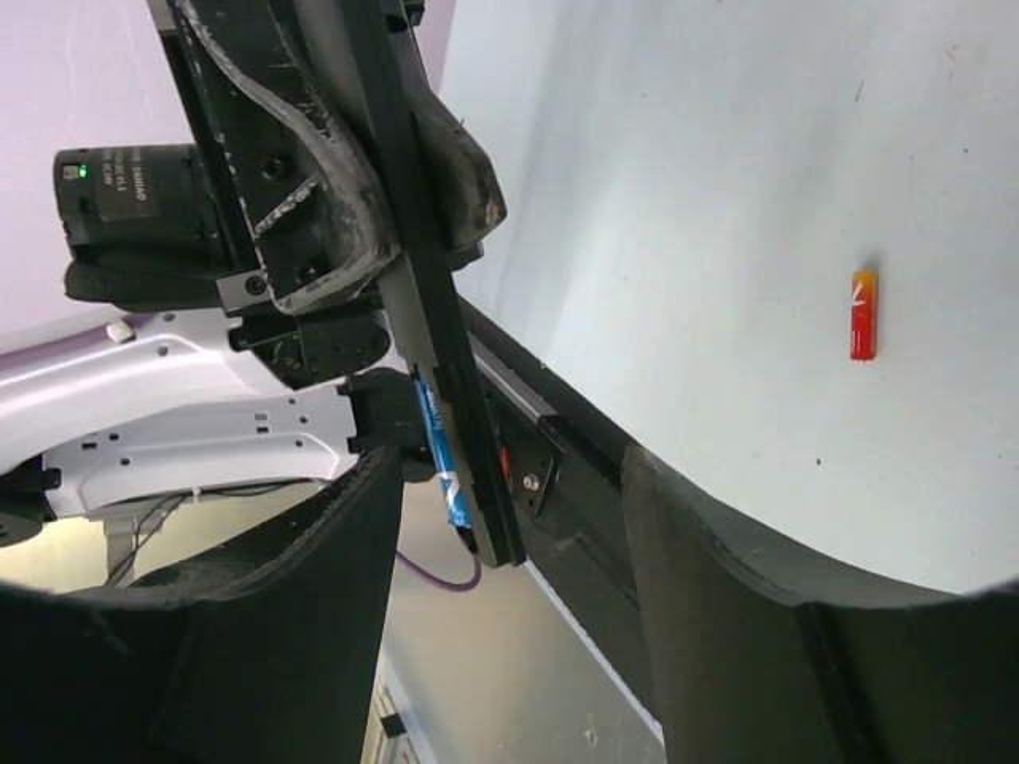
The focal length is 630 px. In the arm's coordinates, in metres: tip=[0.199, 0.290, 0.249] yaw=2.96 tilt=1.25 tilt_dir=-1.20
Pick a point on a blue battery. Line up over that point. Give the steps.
Blue battery: pixel (457, 513)
Where the gripper would land: (511, 456)
Offset right in the picture ≈ -0.017 m
Offset up in the picture ≈ -0.015 m
Picture right, in the arm's axes = (cos(yaw), sin(yaw)) = (cos(2.96), sin(2.96)) = (-0.984, 0.181)
Picture up, in the arm's axes = (-sin(yaw), cos(yaw)) = (-0.181, -0.984)
Move = offset right * picture right + offset up * picture up = -0.017 * (-0.984, 0.181) + (-0.015) * (-0.181, -0.984) = (0.019, 0.012) m
Target = tip + move = (0.199, 0.290) + (0.019, 0.012) = (0.218, 0.302) m
Length of the move = sqrt(0.019^2 + 0.012^2) = 0.022 m
Lined up to begin with (within 0.02 m)? 0.022 >= 0.02, so no
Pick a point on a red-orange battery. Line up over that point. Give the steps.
Red-orange battery: pixel (865, 279)
Where the gripper would land: (511, 456)
Offset right in the picture ≈ -0.029 m (as if seen from straight overhead; perspective puts the point's pixel right of the landing spot)
Offset up in the picture ≈ 0.074 m
Picture right, in the arm's axes = (cos(yaw), sin(yaw)) = (cos(2.96), sin(2.96)) = (-0.984, 0.181)
Picture up, in the arm's axes = (-sin(yaw), cos(yaw)) = (-0.181, -0.984)
Move = offset right * picture right + offset up * picture up = -0.029 * (-0.984, 0.181) + 0.074 * (-0.181, -0.984) = (0.015, -0.078) m
Target = tip + move = (0.199, 0.290) + (0.015, -0.078) = (0.214, 0.212) m
Length of the move = sqrt(0.015^2 + (-0.078)^2) = 0.079 m
Lined up to begin with (within 0.02 m)? 0.079 >= 0.02, so no
